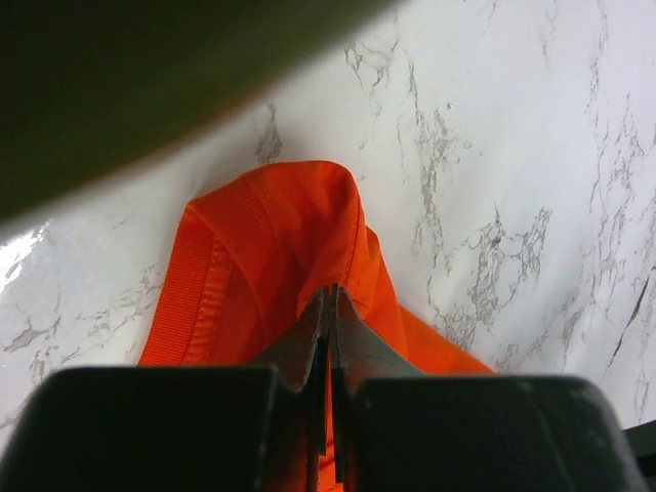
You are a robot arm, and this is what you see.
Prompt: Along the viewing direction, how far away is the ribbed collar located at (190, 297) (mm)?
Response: Approximately 166 mm.

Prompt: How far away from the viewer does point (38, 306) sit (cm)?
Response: Approximately 14.7 cm.

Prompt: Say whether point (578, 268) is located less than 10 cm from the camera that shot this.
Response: Nope.

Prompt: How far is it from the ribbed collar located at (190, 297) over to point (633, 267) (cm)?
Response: Approximately 35.5 cm.

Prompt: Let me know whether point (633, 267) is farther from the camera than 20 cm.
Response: Yep.

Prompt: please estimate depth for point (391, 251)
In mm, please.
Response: Approximately 218 mm.

